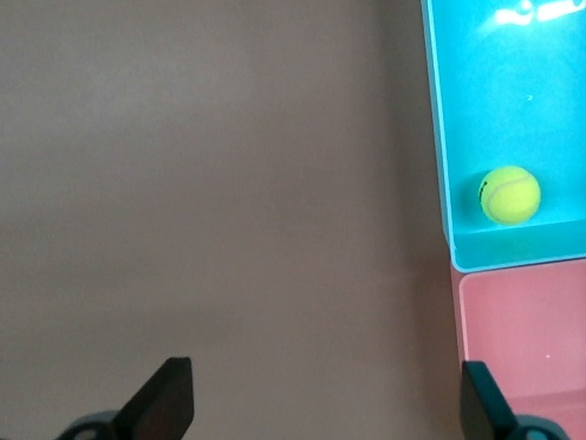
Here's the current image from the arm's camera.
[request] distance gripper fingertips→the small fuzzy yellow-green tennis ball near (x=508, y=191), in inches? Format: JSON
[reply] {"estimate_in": 14.2}
